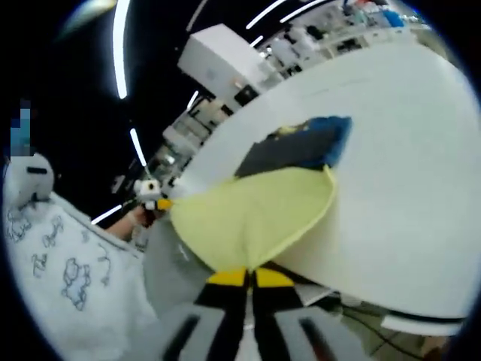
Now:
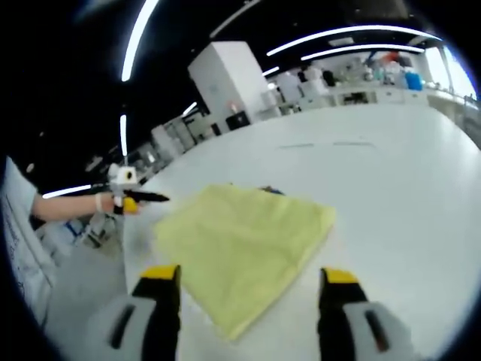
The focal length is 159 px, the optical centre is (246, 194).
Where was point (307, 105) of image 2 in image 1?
[306, 63]
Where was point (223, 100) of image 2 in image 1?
[224, 81]
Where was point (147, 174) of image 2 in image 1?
[174, 173]
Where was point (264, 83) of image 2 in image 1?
[256, 53]
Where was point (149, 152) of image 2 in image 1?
[167, 154]
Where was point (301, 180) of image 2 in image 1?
[332, 108]
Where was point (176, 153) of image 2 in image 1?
[194, 147]
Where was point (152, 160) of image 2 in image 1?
[173, 161]
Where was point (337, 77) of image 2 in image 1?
[323, 29]
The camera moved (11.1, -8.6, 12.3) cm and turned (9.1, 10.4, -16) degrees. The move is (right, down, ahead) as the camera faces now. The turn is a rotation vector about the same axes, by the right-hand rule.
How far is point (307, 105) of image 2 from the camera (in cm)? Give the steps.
Match in image 1: (306, 63)
Lens distortion: too large to triangulate
Depth by eye ≈ 195.0 cm
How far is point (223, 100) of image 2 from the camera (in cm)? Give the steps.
Match in image 1: (224, 81)
Lens distortion: too large to triangulate
Depth by eye ≈ 268.0 cm
